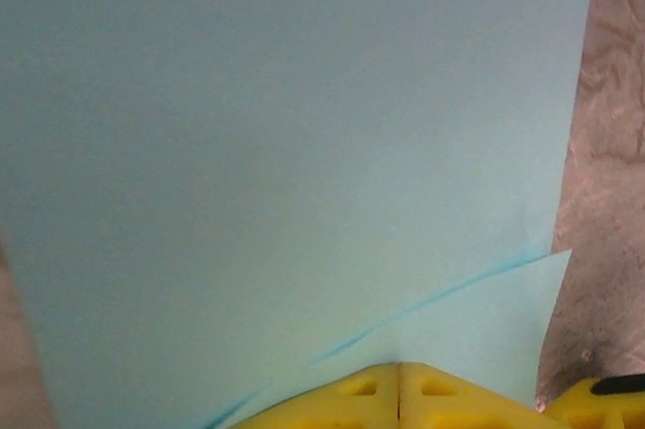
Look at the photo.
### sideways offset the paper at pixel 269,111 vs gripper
left by 0.016 meters

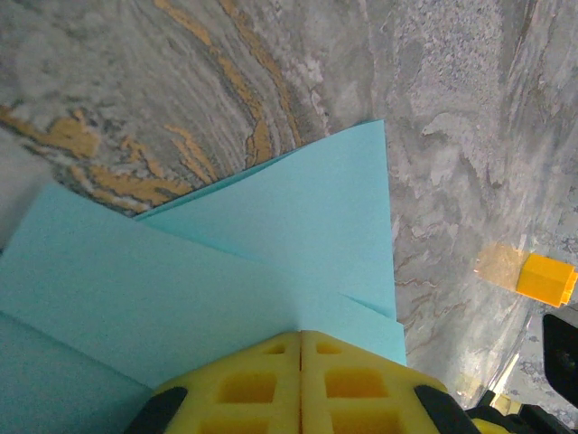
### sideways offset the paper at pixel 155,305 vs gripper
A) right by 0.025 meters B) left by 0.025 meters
B) left by 0.025 meters

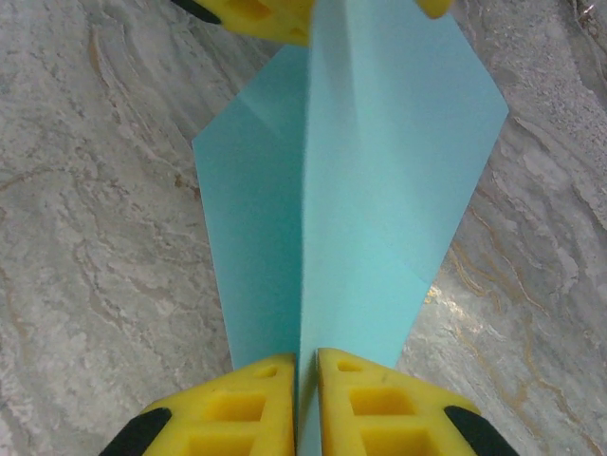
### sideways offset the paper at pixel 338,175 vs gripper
right by 0.011 meters

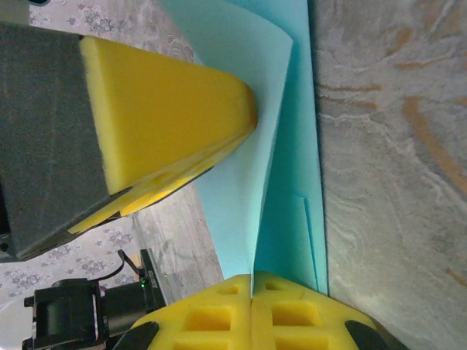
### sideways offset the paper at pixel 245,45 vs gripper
left by 0.002 meters

